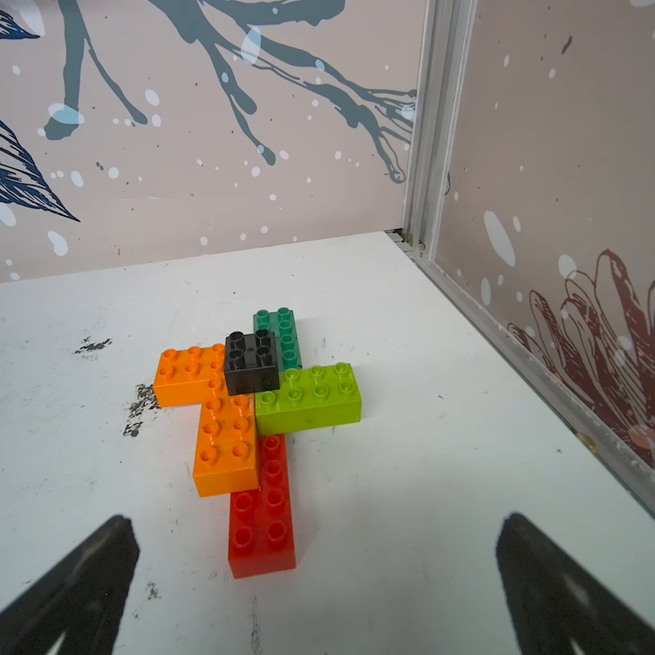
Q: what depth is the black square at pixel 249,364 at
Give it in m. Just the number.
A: 0.223
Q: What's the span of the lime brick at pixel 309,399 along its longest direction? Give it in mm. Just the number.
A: 62
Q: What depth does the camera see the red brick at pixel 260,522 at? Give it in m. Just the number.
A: 0.187
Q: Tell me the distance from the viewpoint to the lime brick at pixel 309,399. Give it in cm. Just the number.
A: 22.4
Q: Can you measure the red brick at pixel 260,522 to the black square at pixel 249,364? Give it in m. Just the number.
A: 0.081
